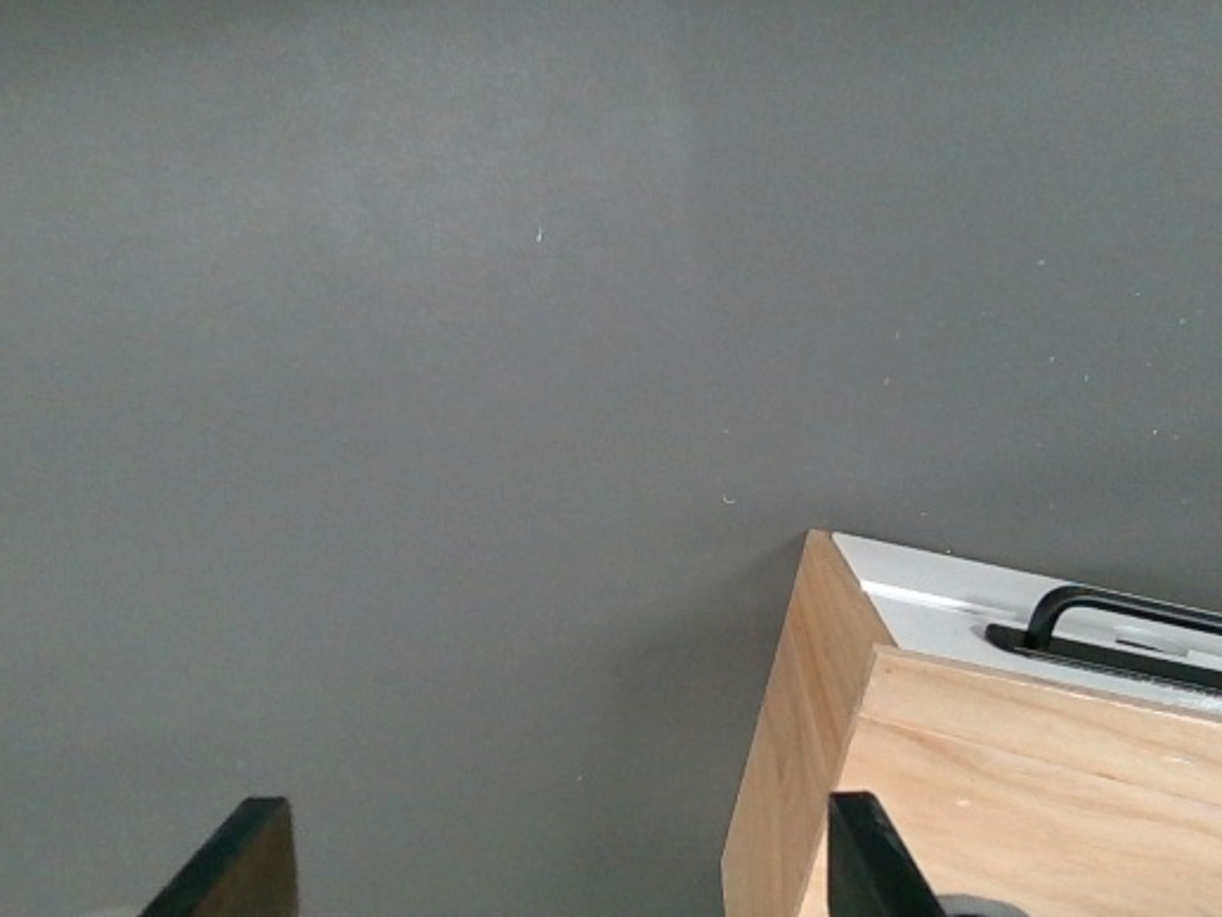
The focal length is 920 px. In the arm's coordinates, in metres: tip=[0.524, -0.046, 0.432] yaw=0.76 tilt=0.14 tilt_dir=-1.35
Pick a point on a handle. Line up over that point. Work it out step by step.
Handle: pixel (1206, 622)
Going straight down, the gripper lands at: (653, 465)
Gap right in the image ≈ 0.267 m
Gap up in the image ≈ -0.053 m
Image right, in the arm's axes = (cos(yaw), sin(yaw)) = (cos(0.76), sin(0.76)) = (0.725, 0.689)
Image up, in the arm's axes = (-sin(yaw), cos(yaw)) = (-0.689, 0.725)
Move = gap right · image right + gap up · image up = 0.267 · (0.725, 0.689) + (-0.053) · (-0.689, 0.725) = (0.230, 0.146) m
Target = tip + move = (0.524, -0.046) + (0.230, 0.146) = (0.754, 0.100) m
Distance to move = √(0.230² + 0.146²) = 0.272 m
Lined up before the move (within 0.02 m)? 0.272 ≥ 0.02, so no
